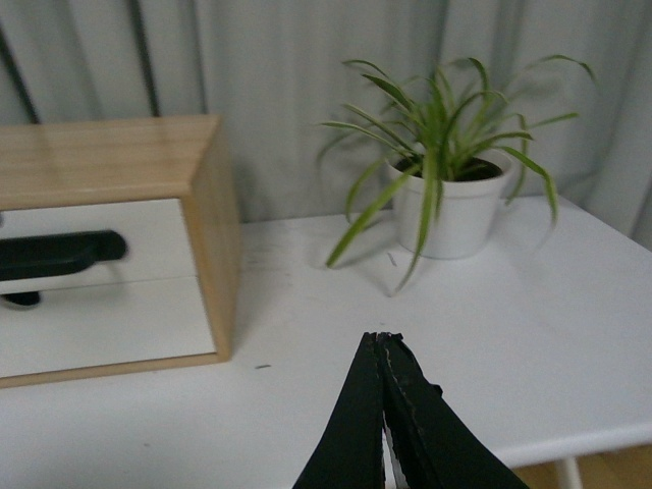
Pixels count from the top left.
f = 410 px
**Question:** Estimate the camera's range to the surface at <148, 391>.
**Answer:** It's about 41.9 centimeters away.

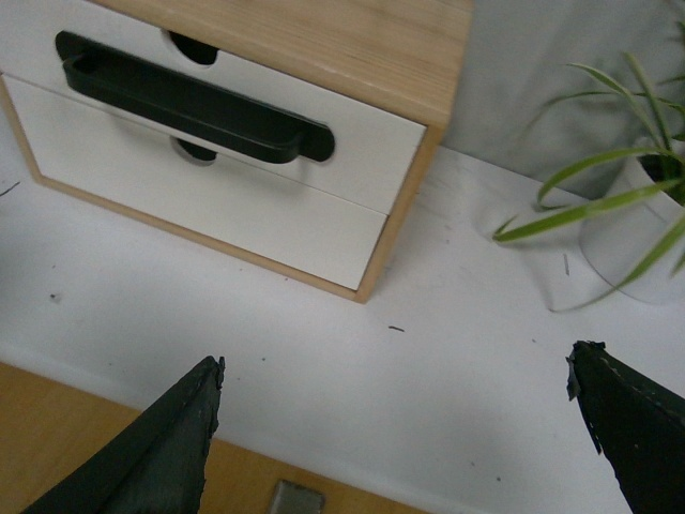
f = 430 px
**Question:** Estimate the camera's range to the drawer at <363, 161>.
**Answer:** It's about 30.0 centimeters away.

